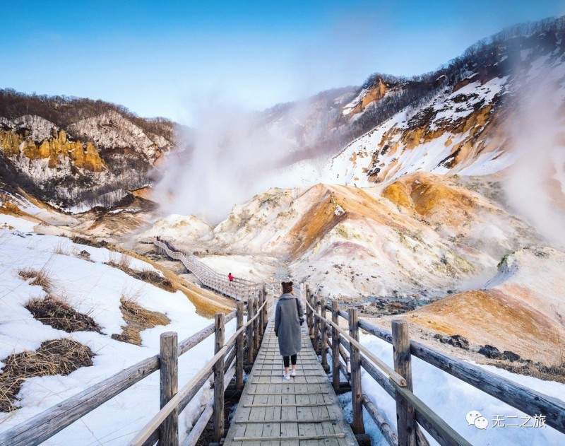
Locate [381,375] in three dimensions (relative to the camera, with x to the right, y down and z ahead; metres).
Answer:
(1.12, 1.73, 3.28)

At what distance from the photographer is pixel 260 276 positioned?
29.5 m

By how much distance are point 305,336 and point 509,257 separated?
58.8 feet

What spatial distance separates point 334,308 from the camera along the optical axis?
601 cm

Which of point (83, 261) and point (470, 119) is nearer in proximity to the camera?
point (83, 261)

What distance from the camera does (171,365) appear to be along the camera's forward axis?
2482 mm

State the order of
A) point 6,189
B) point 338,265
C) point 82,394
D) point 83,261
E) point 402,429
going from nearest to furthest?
point 82,394, point 402,429, point 83,261, point 338,265, point 6,189

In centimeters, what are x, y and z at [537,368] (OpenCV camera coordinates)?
(582, 333, 662)

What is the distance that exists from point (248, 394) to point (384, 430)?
8.95 feet

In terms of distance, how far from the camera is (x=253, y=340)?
7.52 m

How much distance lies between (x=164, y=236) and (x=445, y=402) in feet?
210

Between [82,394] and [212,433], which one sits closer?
[82,394]

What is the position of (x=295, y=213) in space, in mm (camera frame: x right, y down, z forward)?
(2130, -1497, 47188)

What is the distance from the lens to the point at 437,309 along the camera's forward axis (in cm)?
1473

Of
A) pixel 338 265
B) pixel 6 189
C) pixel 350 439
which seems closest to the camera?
pixel 350 439

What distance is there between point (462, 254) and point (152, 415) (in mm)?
38078

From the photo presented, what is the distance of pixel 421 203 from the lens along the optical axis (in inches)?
1836

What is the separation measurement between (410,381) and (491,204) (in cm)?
4992

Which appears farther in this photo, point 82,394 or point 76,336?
point 76,336

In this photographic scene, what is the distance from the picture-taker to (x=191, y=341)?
3.18 metres

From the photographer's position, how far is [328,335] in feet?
23.6

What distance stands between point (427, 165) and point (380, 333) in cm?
6952

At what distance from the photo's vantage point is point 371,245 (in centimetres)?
3011
